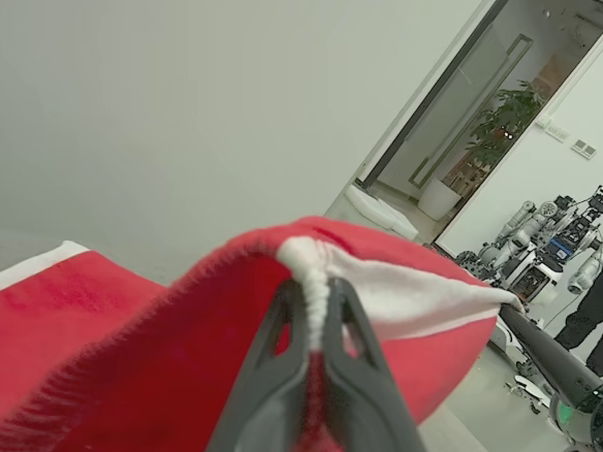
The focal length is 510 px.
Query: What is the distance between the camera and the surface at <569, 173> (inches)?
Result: 120.6 inches.
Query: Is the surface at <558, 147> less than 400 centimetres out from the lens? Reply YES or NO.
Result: YES.
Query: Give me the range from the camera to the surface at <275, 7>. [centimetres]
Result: 79.4 centimetres.
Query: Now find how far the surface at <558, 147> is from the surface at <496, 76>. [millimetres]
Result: 1029 millimetres.
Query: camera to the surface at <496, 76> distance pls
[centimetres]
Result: 392.1 centimetres.
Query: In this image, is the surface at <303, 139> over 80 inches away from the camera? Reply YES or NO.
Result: NO.
